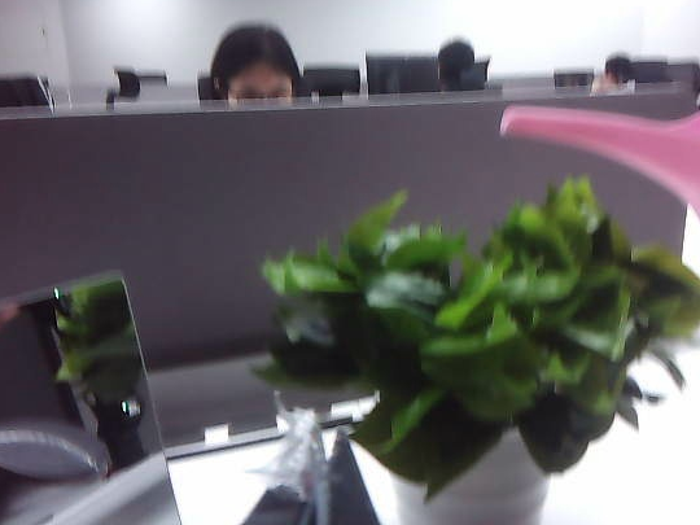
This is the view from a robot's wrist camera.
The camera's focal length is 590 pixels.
> How far ahead of the fingertips is the white pot seen at (503, 491), measured along the gripper's pointing direction (meters)? Round it.
0.22 m in the pointing direction.
> Please give the horizontal and the vertical move that line up the jaws with the white pot seen at (503, 491). (in meters) Round it.
0.10 m right and 0.31 m down.
> How much does the wrist need to advance for the fingertips to be even with the plant seen at (526, 340) (meters)? Round it.
0.17 m along the approach axis.
> What's the horizontal offset of the plant seen at (526, 340) from the tool tip in this view (meters)? Round it.
0.08 m right, approximately.
